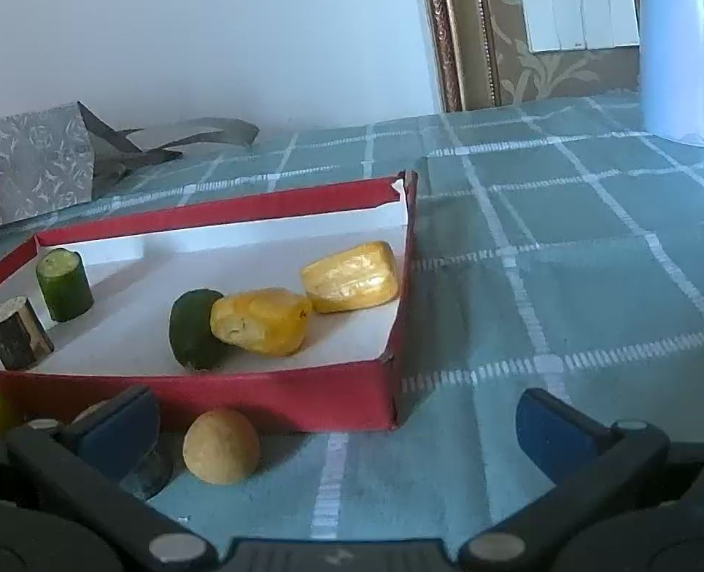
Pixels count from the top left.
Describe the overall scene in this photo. A robot gripper faces a table covered with a blue-green cloth patterned with pale lines. On it is a shallow red container holding green, yellow and dark pieces that look like produce, with a round tan item in front. A patterned grey bag lies behind on the left, and a pale wall and an ornate frame are in the background.
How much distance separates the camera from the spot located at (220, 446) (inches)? roughly 7.2 inches
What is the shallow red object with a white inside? Box
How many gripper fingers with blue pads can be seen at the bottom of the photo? There are two gripper fingers with blue pads.
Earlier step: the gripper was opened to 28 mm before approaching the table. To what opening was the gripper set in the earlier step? 28 mm
